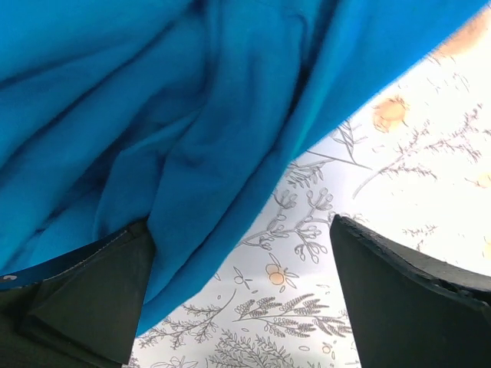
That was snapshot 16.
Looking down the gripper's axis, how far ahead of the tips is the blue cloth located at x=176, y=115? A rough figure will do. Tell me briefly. The blue cloth located at x=176, y=115: 5 centimeters.
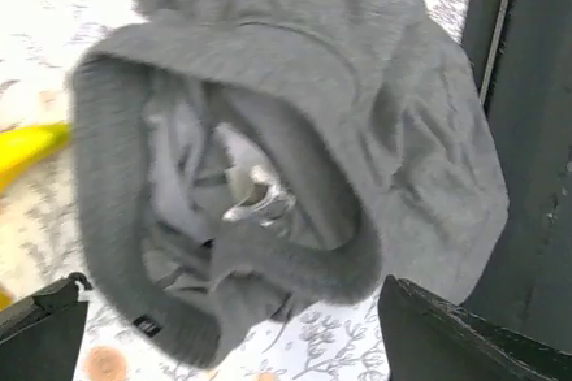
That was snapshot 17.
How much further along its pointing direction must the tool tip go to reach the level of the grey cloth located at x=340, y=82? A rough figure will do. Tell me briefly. Still 14 centimeters.
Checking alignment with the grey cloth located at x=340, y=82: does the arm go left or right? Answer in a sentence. I'm going with right.
